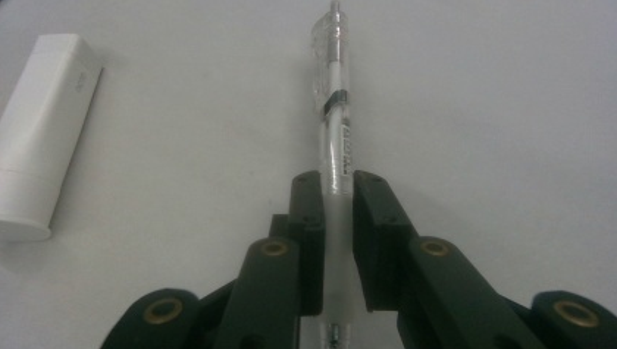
Estimate depth: the surface at (x=595, y=150). A rough figure will do. Approx. 0.14m
Range to the surface at (x=506, y=79)? A rough figure will do. Approx. 0.15m
At what distance from the camera does the surface at (x=334, y=54) appear? A rough figure will do. Approx. 0.12m
